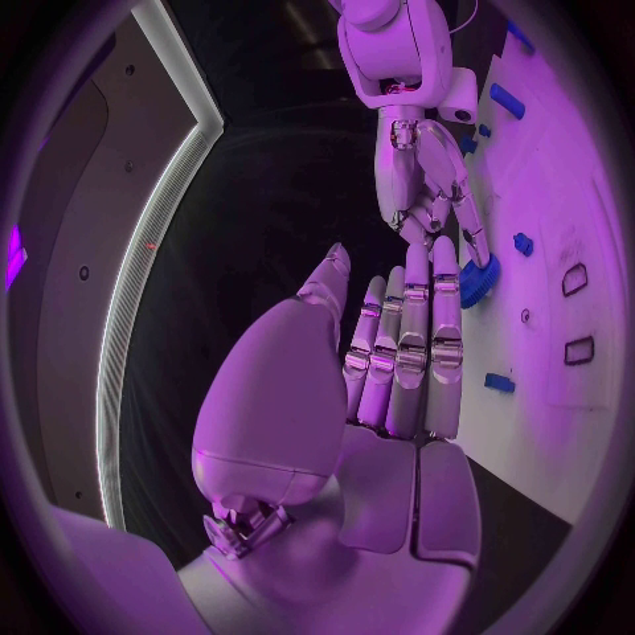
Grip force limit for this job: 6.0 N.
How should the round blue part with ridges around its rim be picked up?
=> Gently, by its outer rim
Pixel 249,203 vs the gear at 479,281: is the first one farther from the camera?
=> Yep
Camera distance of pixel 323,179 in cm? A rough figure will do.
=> 68
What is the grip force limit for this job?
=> 6.0 N
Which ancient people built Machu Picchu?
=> The Inca
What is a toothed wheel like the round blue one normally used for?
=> It meshes with other toothed wheels to pass on turning motion.
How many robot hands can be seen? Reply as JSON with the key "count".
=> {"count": 2}
